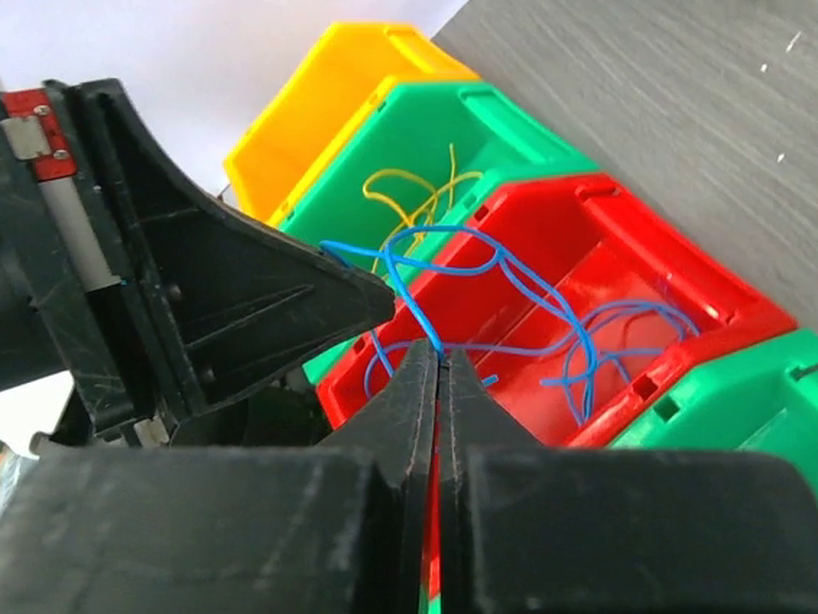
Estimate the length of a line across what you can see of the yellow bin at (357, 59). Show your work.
Physical span ≈ 17.8 cm
Opposite edges: (230, 179), (424, 38)
Apparent span = sqrt((424 - 230)^2 + (179 - 38)^2) = 240 px
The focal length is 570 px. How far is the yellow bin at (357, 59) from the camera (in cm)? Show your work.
Depth = focal length * physical span / apparent span = 570 * 17.8 / 240 = 42.3 cm
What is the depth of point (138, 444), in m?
0.154
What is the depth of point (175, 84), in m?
0.491
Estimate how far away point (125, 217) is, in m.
0.145
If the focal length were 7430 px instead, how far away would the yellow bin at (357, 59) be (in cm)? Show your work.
Depth = focal length * physical span / apparent span = 7430 * 17.8 / 240 = 551.1 cm
